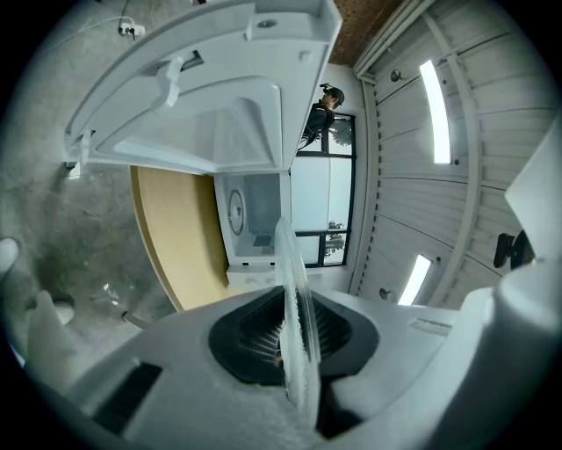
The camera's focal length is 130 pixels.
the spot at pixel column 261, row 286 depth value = 45.8 cm
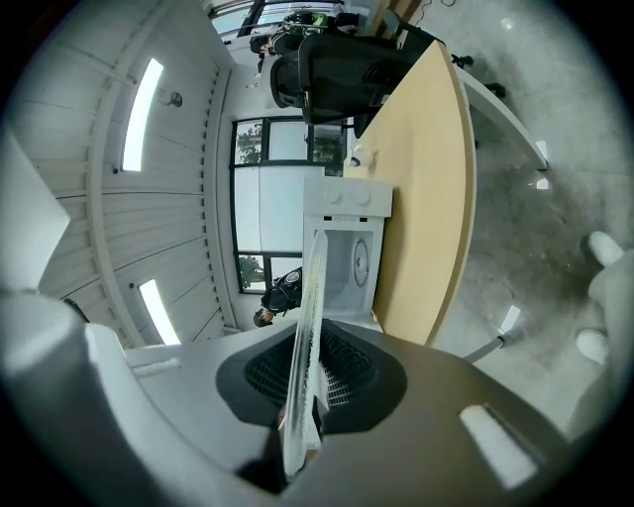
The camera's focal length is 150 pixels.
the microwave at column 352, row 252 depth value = 65.8 cm
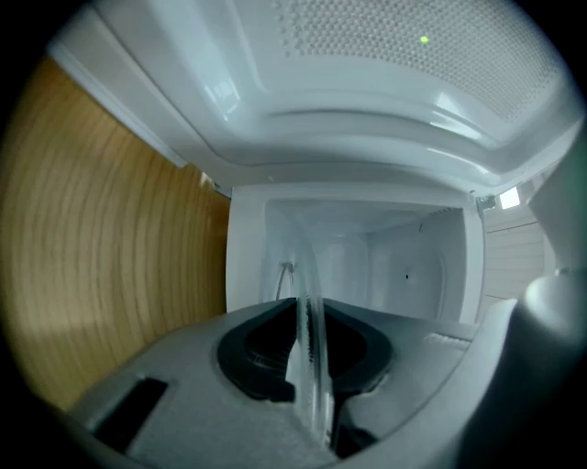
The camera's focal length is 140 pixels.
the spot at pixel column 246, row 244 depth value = 8.3 cm
